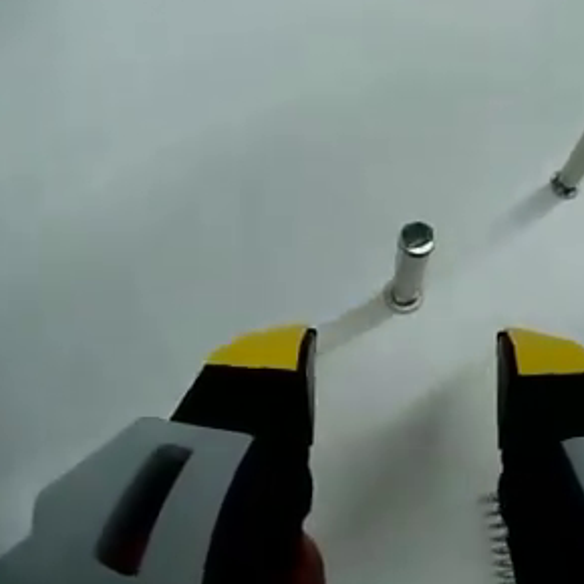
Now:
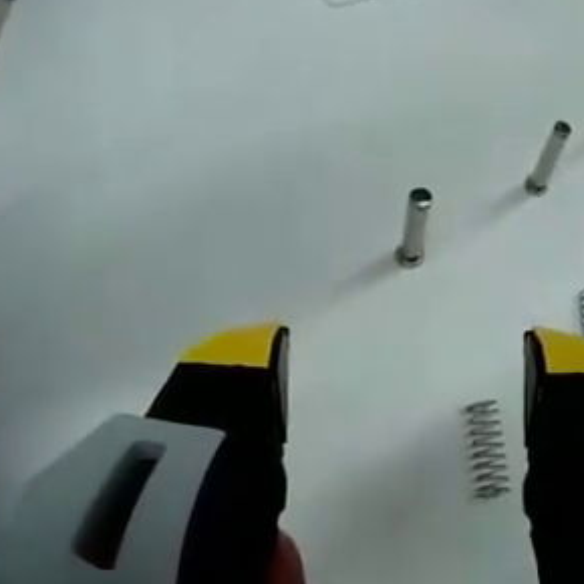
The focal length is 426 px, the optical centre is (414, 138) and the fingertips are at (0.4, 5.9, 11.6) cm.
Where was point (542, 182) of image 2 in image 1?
[573, 181]
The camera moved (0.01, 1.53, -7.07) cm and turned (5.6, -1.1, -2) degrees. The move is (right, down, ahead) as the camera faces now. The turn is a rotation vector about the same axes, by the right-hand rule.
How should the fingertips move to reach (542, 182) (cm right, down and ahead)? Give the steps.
Same point in image 1: (573, 181)
Lens distortion: small
Without the rotation = (573, 181) rotated by (-5.6, 1.1, 2) degrees = (583, 230)
Disparity in y = 230 - 182 = 48 px
Pixels from centre = 230 - 138 = 92 px
Depth = (focal length * move down - pixels from centre * move ahead) / disparity = (426 * 1.53 - 92 * (-7.07)) / 48 = (651.78 - (-650.44)) / 48 = 1302.22 / 48 = 27.1 cm
Right of the camera: about 8.4 cm
Down from the camera: about 2.9 cm
Offset = (right, down, depth) - fingertips = (8.4, 2.9, 27.1) - (0.4, 5.9, 11.6) = (8.0, -3.0, 15.5) cm
Between the fingers? no
